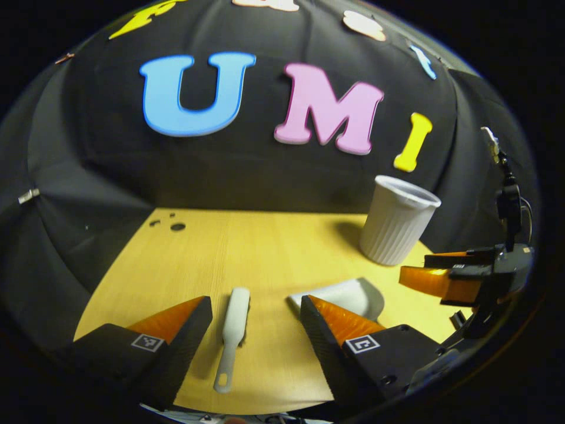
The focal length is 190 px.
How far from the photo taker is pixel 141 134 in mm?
394

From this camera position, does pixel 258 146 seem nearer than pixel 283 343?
No

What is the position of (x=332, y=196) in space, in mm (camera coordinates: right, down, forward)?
(197, -69, 723)

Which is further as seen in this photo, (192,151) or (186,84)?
(192,151)

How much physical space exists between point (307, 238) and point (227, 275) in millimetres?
306

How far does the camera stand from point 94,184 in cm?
42.2

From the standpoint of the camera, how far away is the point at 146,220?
1.933ft

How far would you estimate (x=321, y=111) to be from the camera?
484 mm

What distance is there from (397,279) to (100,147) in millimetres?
1049

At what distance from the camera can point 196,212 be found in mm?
700

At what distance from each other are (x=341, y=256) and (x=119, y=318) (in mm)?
622

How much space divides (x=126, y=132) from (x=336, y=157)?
27.06 inches

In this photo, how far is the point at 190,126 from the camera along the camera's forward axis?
423mm

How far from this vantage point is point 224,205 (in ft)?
2.205

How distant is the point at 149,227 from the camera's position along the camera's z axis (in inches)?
21.79

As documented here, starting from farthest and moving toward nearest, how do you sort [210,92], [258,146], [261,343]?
[258,146]
[210,92]
[261,343]

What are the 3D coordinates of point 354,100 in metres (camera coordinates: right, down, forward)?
(0.245, -0.396, 0.467)

